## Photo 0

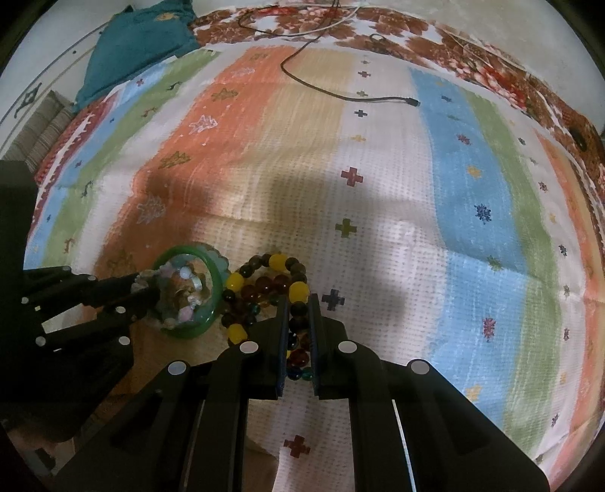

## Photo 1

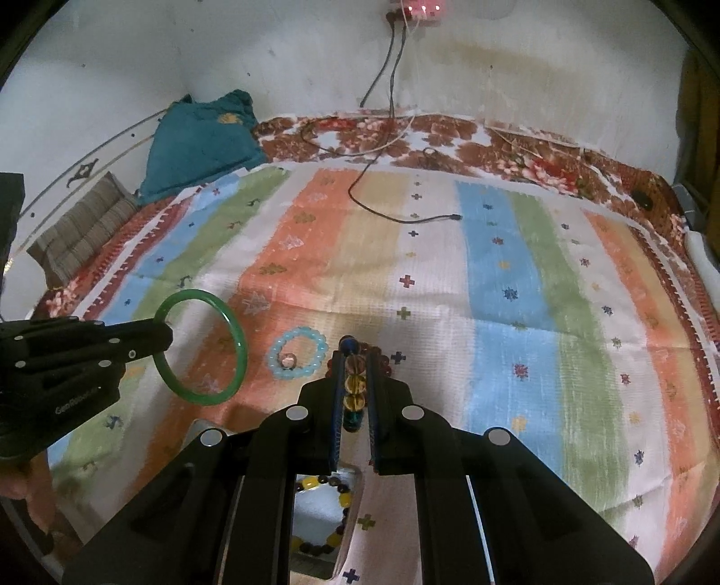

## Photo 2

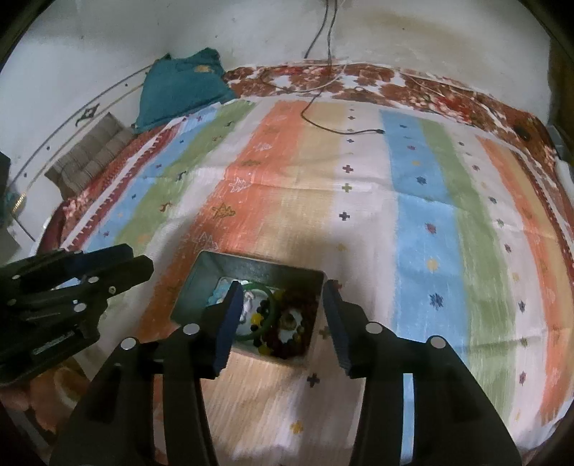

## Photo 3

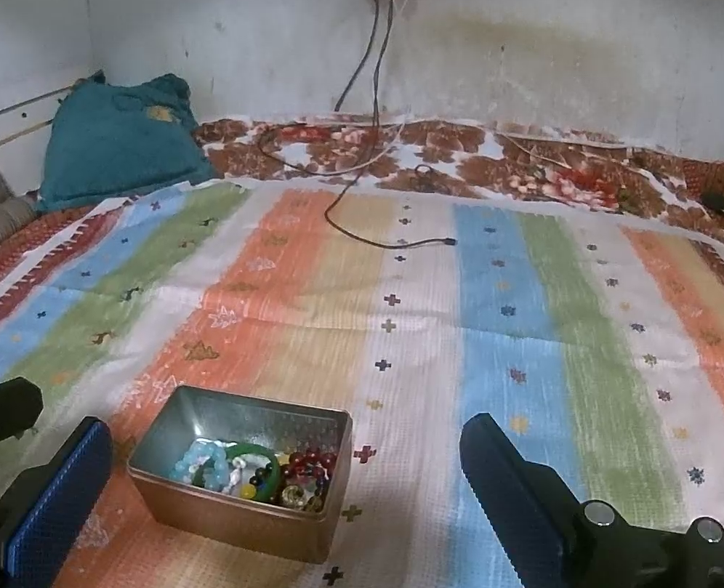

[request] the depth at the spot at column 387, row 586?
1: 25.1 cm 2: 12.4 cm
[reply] 1: 25.1 cm
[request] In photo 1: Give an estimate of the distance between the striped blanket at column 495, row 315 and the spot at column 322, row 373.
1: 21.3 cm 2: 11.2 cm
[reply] 1: 21.3 cm
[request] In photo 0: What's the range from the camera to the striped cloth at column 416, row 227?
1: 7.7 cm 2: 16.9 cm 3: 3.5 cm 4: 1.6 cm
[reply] 2: 16.9 cm
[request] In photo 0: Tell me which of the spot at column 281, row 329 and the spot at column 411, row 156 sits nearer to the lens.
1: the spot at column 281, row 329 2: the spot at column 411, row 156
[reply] 1: the spot at column 281, row 329
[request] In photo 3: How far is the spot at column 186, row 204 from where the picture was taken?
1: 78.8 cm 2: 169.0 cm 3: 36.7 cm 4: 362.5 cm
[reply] 1: 78.8 cm
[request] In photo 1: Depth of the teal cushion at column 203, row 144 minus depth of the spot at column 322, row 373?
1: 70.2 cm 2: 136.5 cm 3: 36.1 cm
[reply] 3: 36.1 cm
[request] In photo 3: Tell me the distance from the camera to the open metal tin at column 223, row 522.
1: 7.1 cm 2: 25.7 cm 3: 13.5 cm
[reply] 2: 25.7 cm
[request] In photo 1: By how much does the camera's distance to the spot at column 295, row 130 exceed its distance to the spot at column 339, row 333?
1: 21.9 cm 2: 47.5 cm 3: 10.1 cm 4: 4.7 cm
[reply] 2: 47.5 cm
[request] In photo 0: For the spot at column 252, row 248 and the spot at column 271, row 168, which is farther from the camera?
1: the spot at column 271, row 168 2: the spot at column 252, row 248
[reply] 1: the spot at column 271, row 168
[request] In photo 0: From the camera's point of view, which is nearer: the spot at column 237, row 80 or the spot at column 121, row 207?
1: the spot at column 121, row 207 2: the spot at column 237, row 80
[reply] 1: the spot at column 121, row 207
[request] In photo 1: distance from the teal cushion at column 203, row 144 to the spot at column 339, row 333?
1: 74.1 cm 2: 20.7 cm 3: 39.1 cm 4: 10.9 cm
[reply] 1: 74.1 cm
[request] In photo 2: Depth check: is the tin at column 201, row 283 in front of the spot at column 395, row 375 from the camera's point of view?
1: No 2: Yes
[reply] 1: No
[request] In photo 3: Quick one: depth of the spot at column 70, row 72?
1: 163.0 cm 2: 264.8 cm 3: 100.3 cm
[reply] 3: 100.3 cm
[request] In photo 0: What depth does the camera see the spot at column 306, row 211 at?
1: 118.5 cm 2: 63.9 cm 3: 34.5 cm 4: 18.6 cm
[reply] 4: 18.6 cm
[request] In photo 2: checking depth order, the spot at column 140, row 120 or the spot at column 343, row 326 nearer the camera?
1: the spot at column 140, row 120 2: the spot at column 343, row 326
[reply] 2: the spot at column 343, row 326
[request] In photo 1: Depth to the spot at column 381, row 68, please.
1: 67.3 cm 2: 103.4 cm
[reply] 1: 67.3 cm
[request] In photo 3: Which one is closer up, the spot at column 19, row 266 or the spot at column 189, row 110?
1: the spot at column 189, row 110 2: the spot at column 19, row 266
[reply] 2: the spot at column 19, row 266
